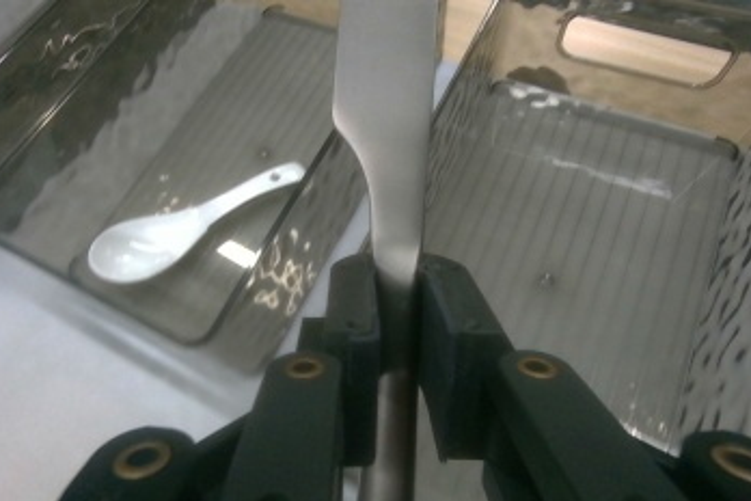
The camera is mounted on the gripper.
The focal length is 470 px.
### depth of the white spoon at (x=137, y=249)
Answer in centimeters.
About 27.1 centimetres.

